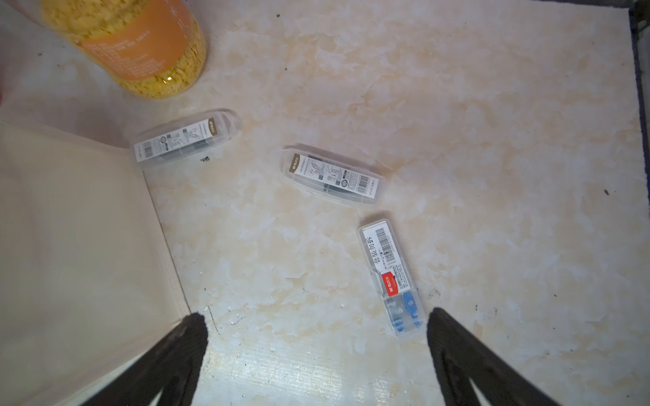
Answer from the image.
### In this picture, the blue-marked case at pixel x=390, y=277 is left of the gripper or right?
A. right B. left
A

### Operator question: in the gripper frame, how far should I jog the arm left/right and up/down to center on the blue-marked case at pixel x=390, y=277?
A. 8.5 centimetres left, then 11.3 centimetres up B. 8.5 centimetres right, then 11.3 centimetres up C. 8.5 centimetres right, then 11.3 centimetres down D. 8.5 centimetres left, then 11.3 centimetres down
C

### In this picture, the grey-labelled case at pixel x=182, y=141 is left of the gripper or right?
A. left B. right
A

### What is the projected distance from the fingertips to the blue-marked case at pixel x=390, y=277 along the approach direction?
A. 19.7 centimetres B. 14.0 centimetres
B

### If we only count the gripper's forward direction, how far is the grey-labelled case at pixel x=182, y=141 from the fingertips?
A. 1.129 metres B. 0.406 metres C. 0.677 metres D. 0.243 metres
D

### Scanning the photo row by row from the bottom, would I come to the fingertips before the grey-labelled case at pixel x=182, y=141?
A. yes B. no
A

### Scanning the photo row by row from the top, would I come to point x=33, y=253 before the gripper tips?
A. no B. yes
B

